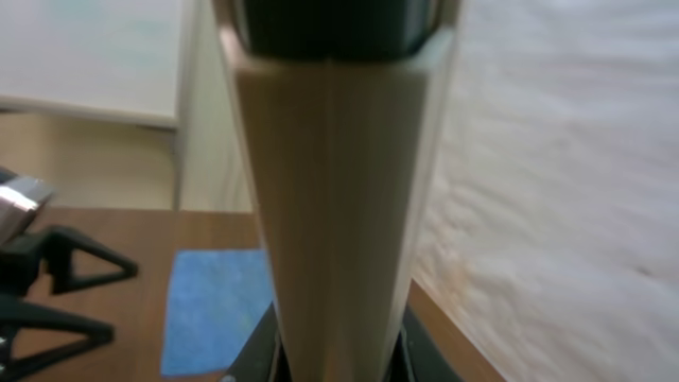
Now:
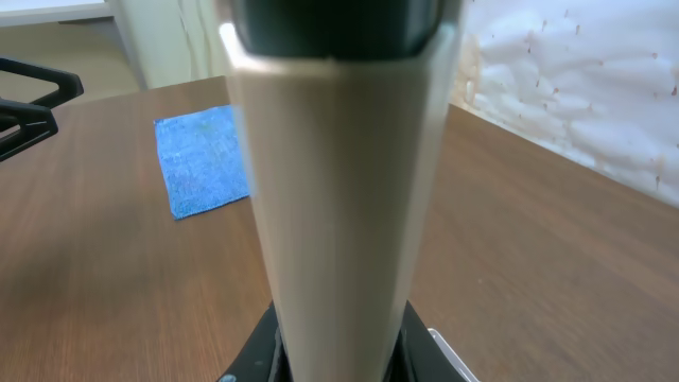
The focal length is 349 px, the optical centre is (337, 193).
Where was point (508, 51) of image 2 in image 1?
[489, 284]
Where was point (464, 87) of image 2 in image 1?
[449, 296]
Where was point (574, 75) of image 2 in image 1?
[538, 330]
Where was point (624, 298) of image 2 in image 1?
out of view
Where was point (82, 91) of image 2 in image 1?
[139, 273]
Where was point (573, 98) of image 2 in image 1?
[536, 349]
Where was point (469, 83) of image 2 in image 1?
[454, 294]
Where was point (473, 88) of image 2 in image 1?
[458, 301]
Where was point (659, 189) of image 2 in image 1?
out of view
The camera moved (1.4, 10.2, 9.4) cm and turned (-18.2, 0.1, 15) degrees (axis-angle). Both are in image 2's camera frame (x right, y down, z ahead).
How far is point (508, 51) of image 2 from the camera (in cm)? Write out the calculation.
In image 1: (489, 284)
Lens distortion: small
With the camera's turn undone = (489, 284) rotated by (18.2, -0.1, -15) degrees = (490, 131)
Parallax in y = 131 − 51 = 80 px
Pixels from centre = 131 − 193 = -62 px
Depth = (focal length × move down − pixels from centre × move ahead) ÷ parallax = (349 × 10.2 − (-62) × 9.4) ÷ 80 = (3559.8 − (-582.8)) ÷ 80 = 4142.6 ÷ 80 = 51.8 cm
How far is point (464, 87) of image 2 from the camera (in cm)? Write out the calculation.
In image 1: (449, 296)
Lens distortion: small
With the camera's turn undone = (449, 296) rotated by (18.2, -0.1, -15) degrees = (453, 152)
Parallax in y = 152 − 87 = 65 px
Pixels from centre = 152 − 193 = -41 px
Depth = (focal length × move down − pixels from centre × move ahead) ÷ parallax = (349 × 10.2 − (-41) × 9.4) ÷ 65 = (3559.8 − (-385.4)) ÷ 65 = 3945.2 ÷ 65 = 60.7 cm
